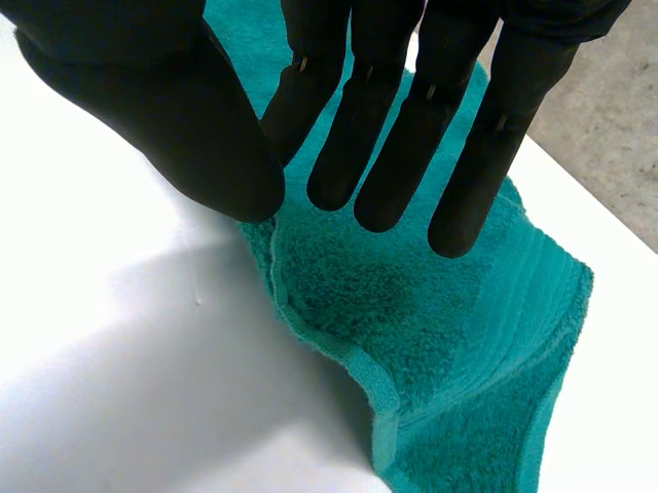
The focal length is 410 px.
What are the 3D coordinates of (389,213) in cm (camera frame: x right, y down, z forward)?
(2.0, -0.9, 12.6)

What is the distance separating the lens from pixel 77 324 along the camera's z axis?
0.124m

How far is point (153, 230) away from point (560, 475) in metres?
0.207

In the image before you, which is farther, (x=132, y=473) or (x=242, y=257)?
(x=242, y=257)

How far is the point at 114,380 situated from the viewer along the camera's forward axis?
0.391 ft

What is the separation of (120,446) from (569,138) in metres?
0.670

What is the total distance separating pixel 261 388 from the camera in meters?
0.136

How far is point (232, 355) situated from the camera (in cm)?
13.8

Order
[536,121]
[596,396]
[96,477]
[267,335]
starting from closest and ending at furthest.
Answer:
[96,477]
[267,335]
[596,396]
[536,121]

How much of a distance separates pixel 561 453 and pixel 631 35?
1.887ft

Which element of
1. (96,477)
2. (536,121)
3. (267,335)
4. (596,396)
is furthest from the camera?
(536,121)

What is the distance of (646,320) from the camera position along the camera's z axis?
1.144 ft

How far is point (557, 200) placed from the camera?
46.3 centimetres

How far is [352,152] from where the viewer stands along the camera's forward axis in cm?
12.9

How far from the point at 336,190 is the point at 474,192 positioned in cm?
4.1

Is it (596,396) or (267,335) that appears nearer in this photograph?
(267,335)

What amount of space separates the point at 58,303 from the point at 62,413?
0.034 metres

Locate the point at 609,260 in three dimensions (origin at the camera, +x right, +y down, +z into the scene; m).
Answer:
(0.293, 0.018, 0.414)

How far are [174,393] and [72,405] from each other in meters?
0.027

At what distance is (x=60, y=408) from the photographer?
0.364 ft

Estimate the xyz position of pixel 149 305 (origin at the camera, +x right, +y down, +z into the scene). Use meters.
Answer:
(-0.059, 0.021, 0.136)

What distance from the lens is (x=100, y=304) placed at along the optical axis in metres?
0.130
